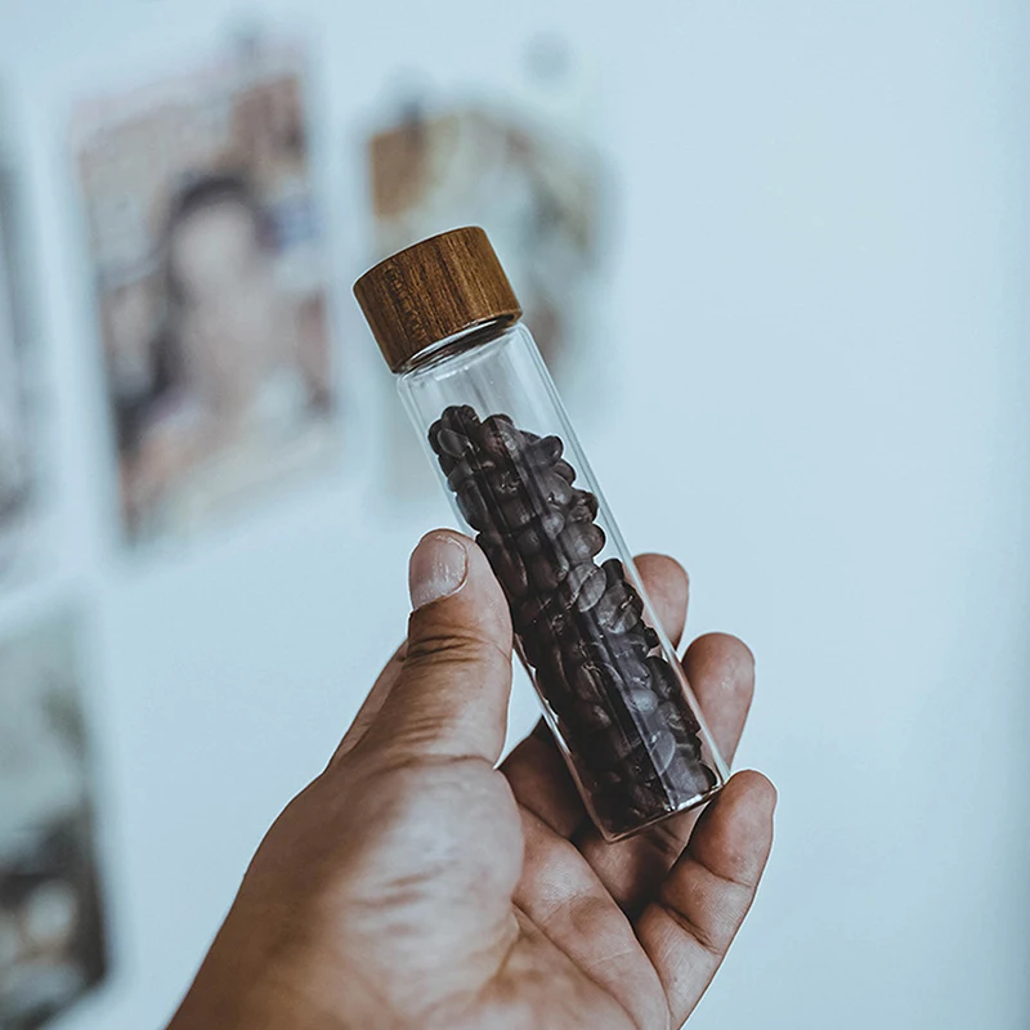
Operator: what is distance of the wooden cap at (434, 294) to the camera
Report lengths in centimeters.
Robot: About 38.7 centimeters
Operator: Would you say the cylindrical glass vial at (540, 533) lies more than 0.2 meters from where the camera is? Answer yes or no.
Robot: Yes
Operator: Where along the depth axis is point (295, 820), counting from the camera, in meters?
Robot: About 0.382 meters
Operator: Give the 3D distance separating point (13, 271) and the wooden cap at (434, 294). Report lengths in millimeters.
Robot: About 129 millimeters
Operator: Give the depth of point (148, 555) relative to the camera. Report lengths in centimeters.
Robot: About 51.6 centimeters
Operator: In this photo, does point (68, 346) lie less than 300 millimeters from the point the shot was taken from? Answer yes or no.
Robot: No
